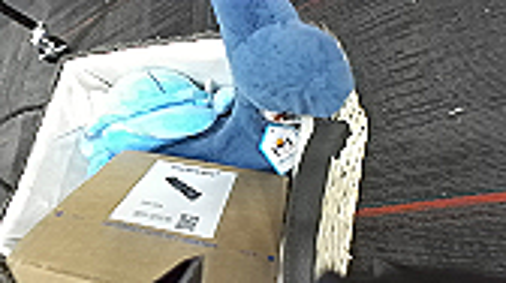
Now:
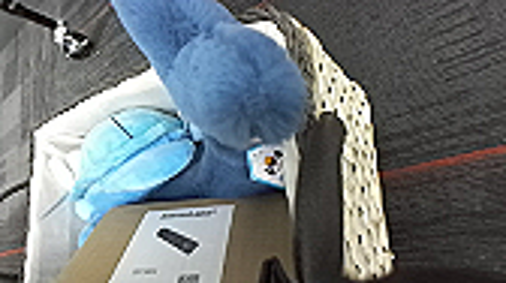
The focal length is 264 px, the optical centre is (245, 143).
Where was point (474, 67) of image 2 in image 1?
[418, 121]
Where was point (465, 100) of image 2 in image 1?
[409, 151]
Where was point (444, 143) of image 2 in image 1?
[388, 190]
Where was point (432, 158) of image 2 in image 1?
[375, 204]
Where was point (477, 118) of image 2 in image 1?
[418, 170]
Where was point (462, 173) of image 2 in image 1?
[402, 223]
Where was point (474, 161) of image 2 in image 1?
[414, 211]
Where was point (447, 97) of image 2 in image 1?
[393, 146]
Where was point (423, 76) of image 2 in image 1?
[374, 123]
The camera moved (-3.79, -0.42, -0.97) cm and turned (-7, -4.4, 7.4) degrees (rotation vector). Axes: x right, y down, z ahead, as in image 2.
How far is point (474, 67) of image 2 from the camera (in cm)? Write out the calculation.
Match in image 1: (418, 121)
Lens distortion: small
Without the rotation = (418, 121) rotated by (7, 4.4, -7.4) degrees = (446, 60)
Parallax in x = 446 − 474 = -28 px
Pixels from centre = 446 − 245 = 201 px
Depth = (focal length × move right − pixels from centre × move ahead) ÷ parallax = (264 × (-3.79) − 201 × (-0.97)) ÷ (-28) = (-1000.56 − (-194.97)) ÷ (-28) = -805.59 ÷ (-28) = 28.8 cm
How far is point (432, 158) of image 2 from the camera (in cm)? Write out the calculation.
Match in image 1: (375, 204)
Lens distortion: small
Without the rotation = (375, 204) rotated by (7, 4.4, -7.4) degrees = (404, 154)
Parallax in x = 404 − 432 = -28 px
Pixels from centre = 404 − 245 = 159 px
Depth = (focal length × move right − pixels from centre × move ahead) ÷ parallax = (264 × (-3.79) − 159 × (-0.97)) ÷ (-28) = (-1000.56 − (-154.23)) ÷ (-28) = -846.33 ÷ (-28) = 30.2 cm
